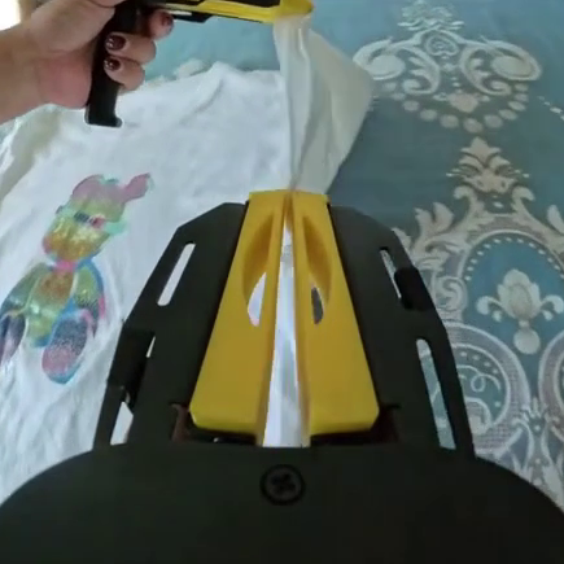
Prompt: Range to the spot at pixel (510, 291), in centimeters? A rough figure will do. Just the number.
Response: 22

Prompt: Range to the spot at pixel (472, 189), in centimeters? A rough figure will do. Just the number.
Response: 26

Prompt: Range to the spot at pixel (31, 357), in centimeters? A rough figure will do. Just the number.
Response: 28

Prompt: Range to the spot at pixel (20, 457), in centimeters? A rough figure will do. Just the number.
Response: 23

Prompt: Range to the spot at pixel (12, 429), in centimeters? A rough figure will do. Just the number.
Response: 25

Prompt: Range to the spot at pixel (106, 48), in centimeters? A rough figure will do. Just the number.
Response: 18

